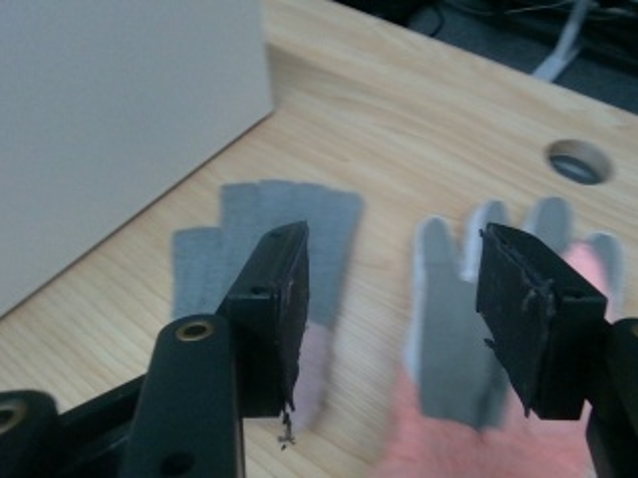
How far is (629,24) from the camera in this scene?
5.104 feet

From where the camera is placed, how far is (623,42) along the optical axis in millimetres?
1496

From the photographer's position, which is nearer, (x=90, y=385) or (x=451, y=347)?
(x=451, y=347)

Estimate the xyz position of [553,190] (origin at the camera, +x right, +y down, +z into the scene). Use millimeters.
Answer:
(166, -35, 294)

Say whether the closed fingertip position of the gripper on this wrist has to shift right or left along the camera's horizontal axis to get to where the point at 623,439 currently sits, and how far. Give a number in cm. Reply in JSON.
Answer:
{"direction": "right", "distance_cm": 2.8}

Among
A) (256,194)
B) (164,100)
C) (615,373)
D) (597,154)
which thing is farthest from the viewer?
(597,154)

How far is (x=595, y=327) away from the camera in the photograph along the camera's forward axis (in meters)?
0.07

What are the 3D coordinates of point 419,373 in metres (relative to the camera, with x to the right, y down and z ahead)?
(0.046, 0.061, 0.194)

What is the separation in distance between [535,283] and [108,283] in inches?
9.69

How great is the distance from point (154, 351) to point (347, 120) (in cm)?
30.4

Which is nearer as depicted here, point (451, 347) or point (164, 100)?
point (451, 347)

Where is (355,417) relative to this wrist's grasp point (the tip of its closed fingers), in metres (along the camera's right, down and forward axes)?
(0.001, 0.079, 0.099)

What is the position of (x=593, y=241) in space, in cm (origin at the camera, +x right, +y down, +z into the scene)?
(15.6, 0.2, 23.4)

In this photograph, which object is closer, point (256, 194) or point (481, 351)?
point (481, 351)

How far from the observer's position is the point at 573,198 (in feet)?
0.95

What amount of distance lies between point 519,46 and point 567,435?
5.463 feet

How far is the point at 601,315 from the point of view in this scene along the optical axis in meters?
0.07

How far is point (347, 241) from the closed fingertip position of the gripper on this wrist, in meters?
0.16

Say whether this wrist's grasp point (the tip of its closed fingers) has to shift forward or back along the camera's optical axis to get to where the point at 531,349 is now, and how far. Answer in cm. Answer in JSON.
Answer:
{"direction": "back", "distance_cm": 3.6}

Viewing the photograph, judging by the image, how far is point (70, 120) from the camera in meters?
0.22

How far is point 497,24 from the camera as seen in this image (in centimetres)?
159.0

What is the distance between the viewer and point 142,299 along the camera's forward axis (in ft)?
0.83

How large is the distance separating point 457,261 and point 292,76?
9.32 inches

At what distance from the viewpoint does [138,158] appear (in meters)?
0.27

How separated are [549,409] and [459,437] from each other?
10.6cm

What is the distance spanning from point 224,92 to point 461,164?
6.87 inches

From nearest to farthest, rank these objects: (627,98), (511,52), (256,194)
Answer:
(256,194) → (627,98) → (511,52)
